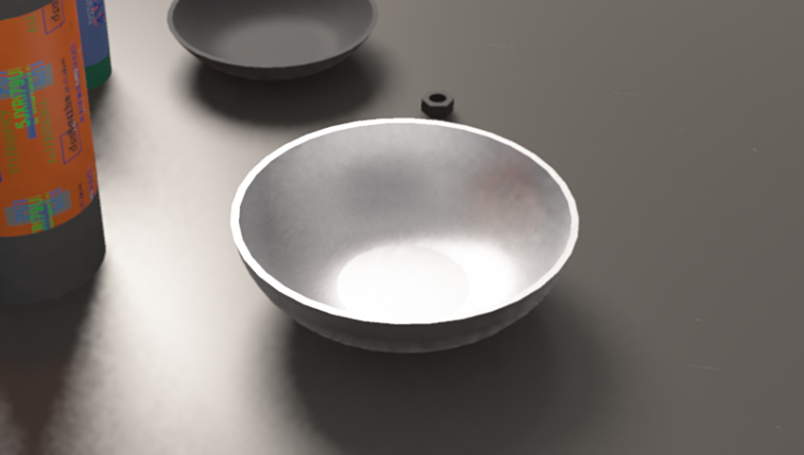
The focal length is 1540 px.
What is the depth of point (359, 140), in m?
0.773
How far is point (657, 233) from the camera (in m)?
0.779
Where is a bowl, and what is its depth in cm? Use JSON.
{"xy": [404, 232], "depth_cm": 76.9}
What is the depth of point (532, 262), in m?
0.731
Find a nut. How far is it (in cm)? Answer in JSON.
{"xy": [437, 104], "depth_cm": 85.9}
